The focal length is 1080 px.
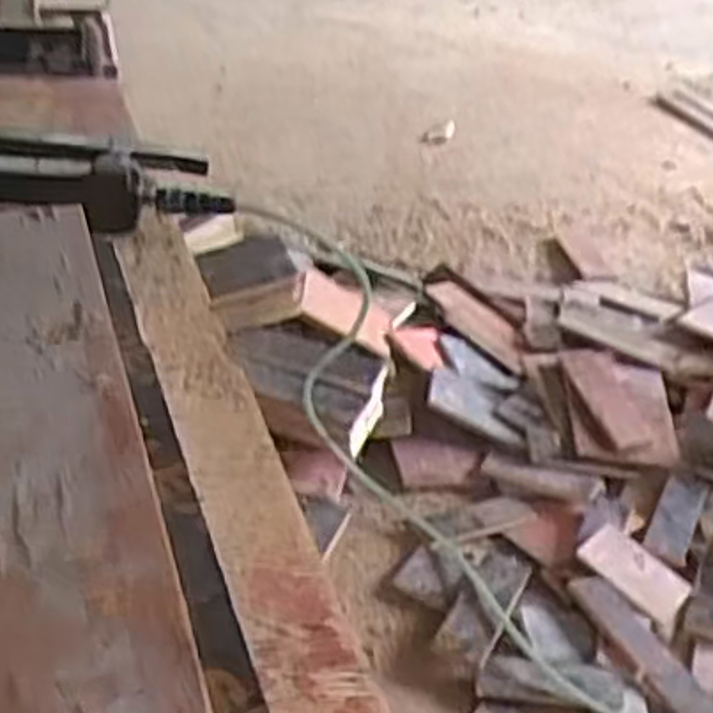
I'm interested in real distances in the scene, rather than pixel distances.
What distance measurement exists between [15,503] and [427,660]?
1012 mm

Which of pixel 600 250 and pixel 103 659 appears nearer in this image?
pixel 103 659

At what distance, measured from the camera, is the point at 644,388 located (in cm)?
203.9

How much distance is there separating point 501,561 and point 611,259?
1.20 meters

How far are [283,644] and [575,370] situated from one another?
59.94 inches

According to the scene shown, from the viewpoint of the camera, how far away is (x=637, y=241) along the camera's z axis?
2720 millimetres

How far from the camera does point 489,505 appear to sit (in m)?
1.74

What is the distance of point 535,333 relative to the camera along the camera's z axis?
2159 millimetres

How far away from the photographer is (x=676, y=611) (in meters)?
1.57

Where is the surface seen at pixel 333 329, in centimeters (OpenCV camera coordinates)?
(-4.1, -4.6, 191.4)

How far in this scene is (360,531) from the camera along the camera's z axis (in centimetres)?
166.6

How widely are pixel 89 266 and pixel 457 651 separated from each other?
0.90 m

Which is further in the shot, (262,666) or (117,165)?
(117,165)

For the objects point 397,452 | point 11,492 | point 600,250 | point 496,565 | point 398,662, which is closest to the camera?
point 11,492

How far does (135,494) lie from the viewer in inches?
21.07

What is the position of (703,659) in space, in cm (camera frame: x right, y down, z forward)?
(48.1, 42.1, 150.3)

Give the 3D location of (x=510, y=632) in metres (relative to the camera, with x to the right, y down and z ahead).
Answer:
(0.212, 0.380, 1.475)

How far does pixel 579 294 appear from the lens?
2362 millimetres

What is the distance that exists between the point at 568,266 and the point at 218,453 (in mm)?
1933

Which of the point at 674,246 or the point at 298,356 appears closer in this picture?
the point at 298,356

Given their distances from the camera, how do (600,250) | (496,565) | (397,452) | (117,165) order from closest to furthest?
(117,165)
(496,565)
(397,452)
(600,250)

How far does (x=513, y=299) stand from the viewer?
7.704 ft

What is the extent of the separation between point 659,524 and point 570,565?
0.653 ft
